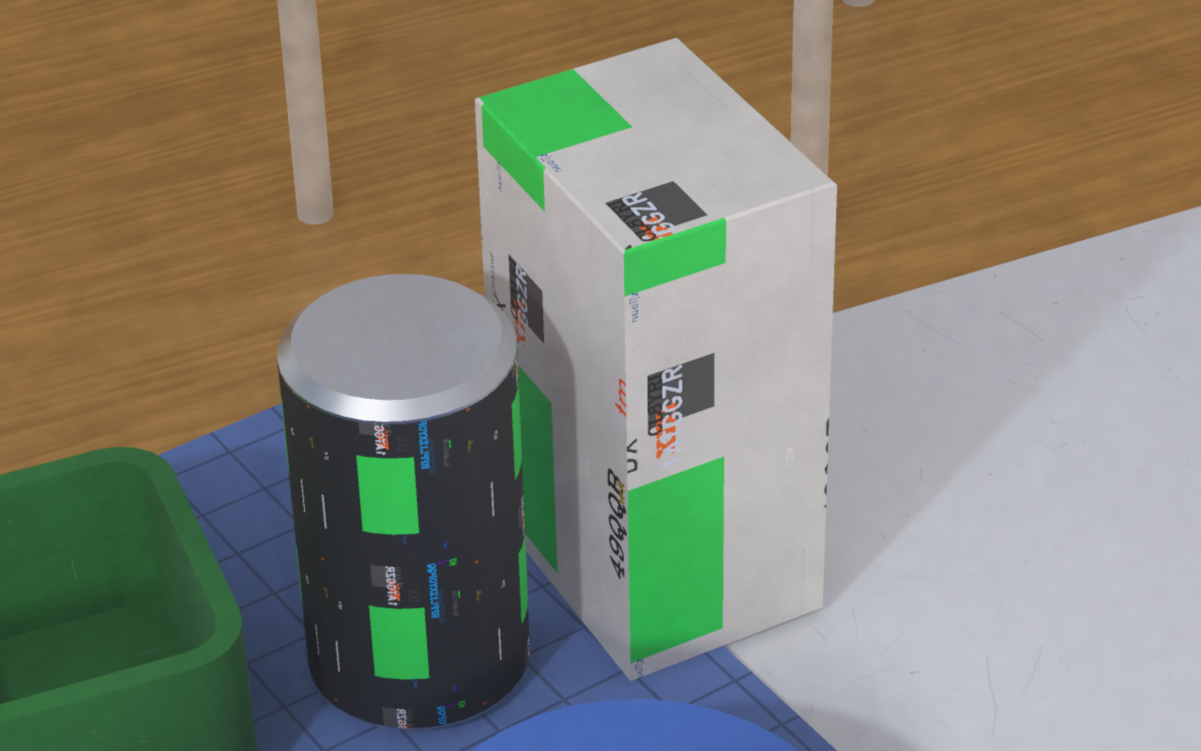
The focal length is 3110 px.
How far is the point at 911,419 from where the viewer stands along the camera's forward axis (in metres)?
1.02

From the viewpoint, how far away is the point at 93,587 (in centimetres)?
93.7

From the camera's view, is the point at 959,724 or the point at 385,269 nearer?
the point at 959,724

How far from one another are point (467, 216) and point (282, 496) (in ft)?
4.62

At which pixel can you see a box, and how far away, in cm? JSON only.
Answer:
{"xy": [663, 348], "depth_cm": 85.1}

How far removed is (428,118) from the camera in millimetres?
2500

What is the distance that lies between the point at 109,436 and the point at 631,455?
1360 millimetres

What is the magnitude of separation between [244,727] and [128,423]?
1346 millimetres

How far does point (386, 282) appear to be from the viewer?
2.868 feet

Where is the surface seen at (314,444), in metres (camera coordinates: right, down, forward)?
(-0.078, 0.019, 0.846)

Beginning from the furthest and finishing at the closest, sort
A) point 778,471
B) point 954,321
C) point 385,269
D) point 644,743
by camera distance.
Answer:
1. point 385,269
2. point 954,321
3. point 778,471
4. point 644,743

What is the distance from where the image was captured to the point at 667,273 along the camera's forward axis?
83.7 cm

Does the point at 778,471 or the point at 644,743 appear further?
the point at 778,471

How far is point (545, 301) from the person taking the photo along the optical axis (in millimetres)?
887

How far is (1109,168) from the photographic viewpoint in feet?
7.96

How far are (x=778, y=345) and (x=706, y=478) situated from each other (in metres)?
0.04

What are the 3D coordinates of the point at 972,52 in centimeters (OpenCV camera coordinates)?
(30.7, -26.7, 256.6)

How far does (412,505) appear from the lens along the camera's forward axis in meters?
0.85
